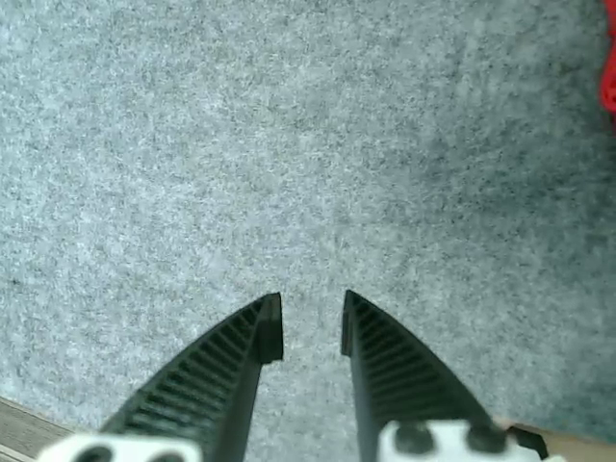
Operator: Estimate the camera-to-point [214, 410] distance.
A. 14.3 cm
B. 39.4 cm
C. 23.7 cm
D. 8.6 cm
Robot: D
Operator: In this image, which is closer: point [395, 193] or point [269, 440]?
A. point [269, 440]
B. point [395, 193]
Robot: B
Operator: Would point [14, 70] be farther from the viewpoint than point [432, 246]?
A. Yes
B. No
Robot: A
